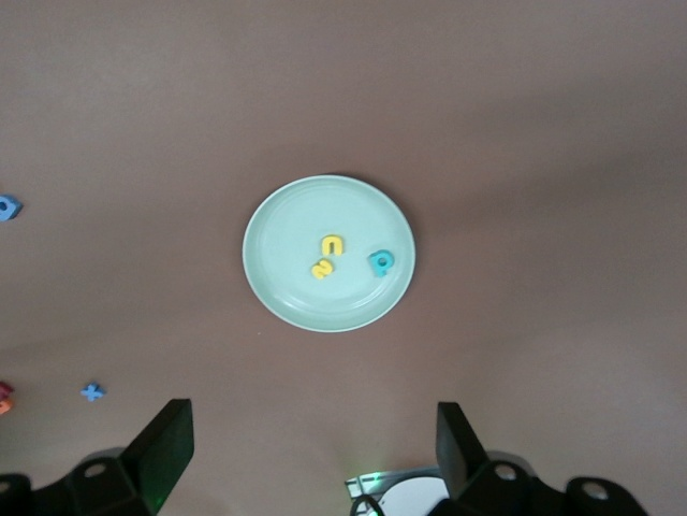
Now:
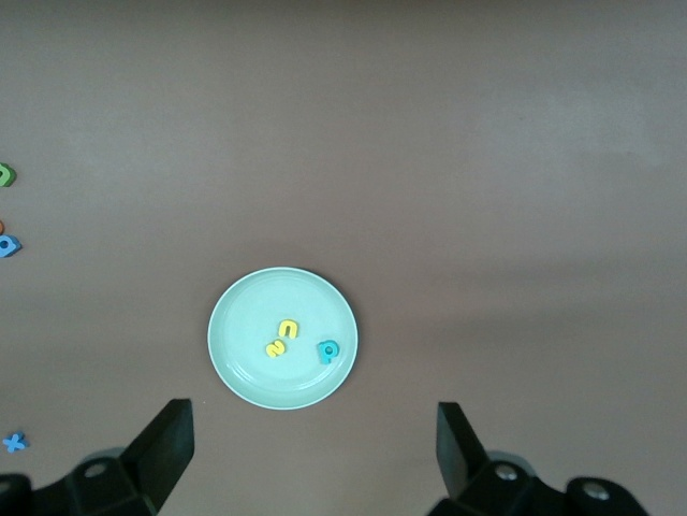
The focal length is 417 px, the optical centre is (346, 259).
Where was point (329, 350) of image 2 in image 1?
[382, 262]
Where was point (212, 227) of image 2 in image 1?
[219, 142]
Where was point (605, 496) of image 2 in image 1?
on the gripper
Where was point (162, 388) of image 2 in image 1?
[213, 325]
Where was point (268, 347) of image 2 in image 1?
[314, 269]
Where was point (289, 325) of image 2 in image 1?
[332, 241]
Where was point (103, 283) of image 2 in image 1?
[120, 229]
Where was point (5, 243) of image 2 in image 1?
[4, 204]
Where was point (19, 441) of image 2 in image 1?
[96, 390]
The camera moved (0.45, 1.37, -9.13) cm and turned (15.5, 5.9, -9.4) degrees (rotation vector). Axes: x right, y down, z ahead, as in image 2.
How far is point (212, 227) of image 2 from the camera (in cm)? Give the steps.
Match in image 1: (219, 142)
Lens distortion: small
Without the rotation = (219, 142) rotated by (-15.5, -5.9, 9.4) degrees = (189, 233)
Disparity in x = 189 - 212 = -23 px
Pixels from centre = 189 - 346 = -157 px
Depth = (focal length × move right - pixels from centre × move ahead) / disparity = (417 × 0.45 - (-157) × (-9.13)) / (-23) = (187.65 - 1433.41) / (-23) = -1245.76 / (-23) = 54.2 cm
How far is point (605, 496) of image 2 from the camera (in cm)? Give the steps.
Match in image 1: it moves with the camera, so can't triangulate
Depth ≈ 9.3 cm
